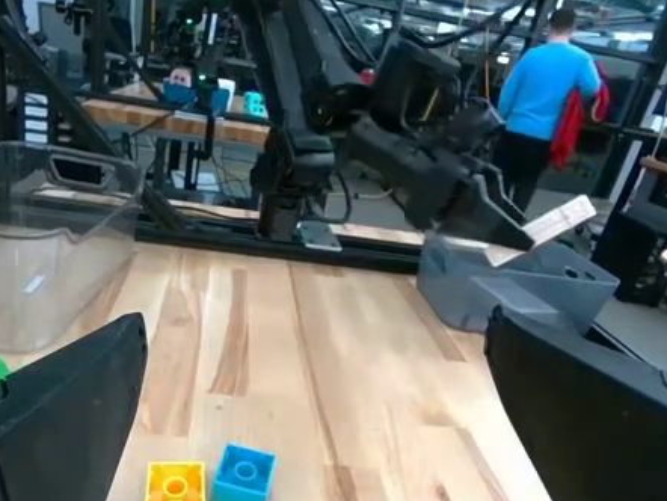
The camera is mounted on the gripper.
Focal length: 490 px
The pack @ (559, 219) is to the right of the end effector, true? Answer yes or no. Yes.
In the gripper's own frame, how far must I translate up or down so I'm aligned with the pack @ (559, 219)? Down by 0.072m.
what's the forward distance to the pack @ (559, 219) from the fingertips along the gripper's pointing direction 0.341m.
